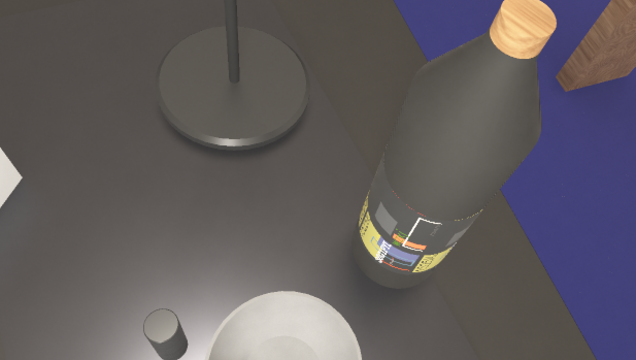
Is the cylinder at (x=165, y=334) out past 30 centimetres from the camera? yes
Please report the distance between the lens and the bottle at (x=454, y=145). Roughly 32.0 centimetres.
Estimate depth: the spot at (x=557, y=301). That's 53.7 centimetres.
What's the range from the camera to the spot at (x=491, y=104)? Maybe 30.1 centimetres.
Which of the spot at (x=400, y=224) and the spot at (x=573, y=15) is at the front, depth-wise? I'd say the spot at (x=400, y=224).
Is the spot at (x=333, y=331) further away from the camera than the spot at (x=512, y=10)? yes
